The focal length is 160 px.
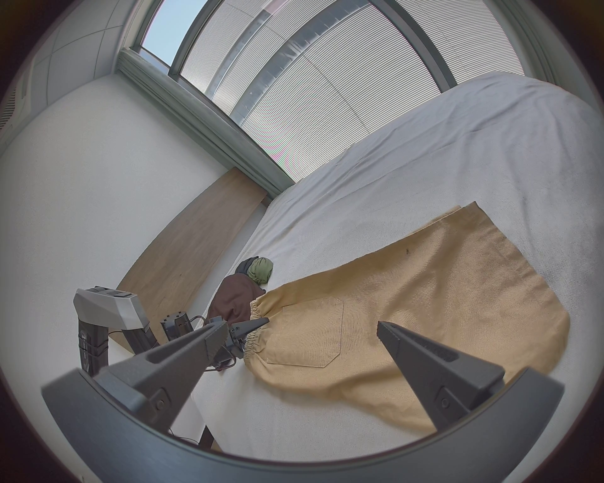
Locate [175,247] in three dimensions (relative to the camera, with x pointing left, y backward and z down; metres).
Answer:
(0.754, -0.823, 0.032)

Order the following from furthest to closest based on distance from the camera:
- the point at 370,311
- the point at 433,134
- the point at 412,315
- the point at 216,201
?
the point at 216,201, the point at 433,134, the point at 370,311, the point at 412,315

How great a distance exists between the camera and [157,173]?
0.879 m

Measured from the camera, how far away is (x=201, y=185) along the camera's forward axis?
1102mm

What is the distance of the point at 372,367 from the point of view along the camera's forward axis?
0.151 metres

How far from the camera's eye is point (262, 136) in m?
1.180

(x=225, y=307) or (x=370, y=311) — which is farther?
(x=225, y=307)

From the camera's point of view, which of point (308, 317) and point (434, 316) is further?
point (308, 317)

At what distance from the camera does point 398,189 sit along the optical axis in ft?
1.156

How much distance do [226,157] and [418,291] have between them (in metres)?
1.531

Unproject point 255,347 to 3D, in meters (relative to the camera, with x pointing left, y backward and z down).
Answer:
(0.089, -0.277, 0.206)

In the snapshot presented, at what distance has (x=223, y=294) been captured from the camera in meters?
0.545

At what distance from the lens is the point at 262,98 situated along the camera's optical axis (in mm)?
961

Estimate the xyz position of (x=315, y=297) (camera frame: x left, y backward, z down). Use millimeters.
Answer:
(-26, -294, 103)

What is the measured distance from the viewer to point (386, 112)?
0.834 m

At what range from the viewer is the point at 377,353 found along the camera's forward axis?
16.5 centimetres

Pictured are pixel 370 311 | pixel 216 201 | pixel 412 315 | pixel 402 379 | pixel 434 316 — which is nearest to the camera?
pixel 402 379

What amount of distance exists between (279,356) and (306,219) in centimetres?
47.7

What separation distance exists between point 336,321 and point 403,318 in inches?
4.01

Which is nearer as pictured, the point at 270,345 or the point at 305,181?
the point at 270,345

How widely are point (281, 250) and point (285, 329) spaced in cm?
36.1

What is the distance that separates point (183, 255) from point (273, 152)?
1.044 m

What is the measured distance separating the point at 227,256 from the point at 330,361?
3.327ft
